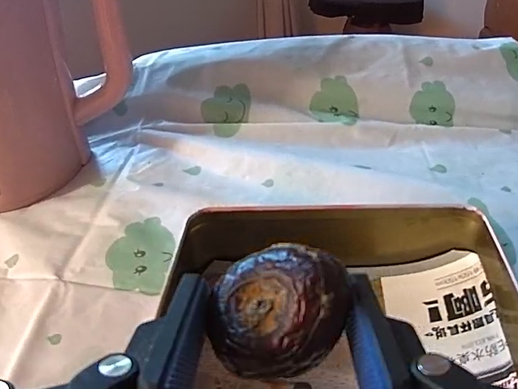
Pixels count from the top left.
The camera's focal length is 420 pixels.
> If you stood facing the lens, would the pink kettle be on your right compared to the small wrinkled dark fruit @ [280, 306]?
yes
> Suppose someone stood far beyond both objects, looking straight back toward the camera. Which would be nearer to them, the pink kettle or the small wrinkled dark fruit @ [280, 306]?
the pink kettle
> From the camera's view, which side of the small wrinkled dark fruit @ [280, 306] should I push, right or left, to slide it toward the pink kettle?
right
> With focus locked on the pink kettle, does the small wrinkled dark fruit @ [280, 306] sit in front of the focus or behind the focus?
in front of the focus
